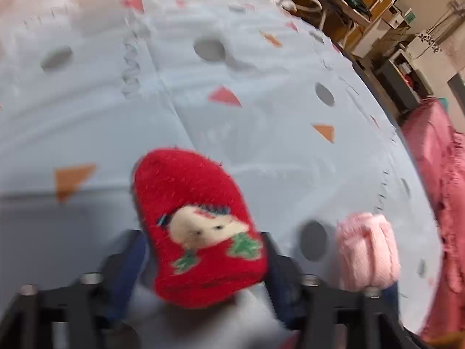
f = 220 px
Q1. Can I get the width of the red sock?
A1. 0.053 m

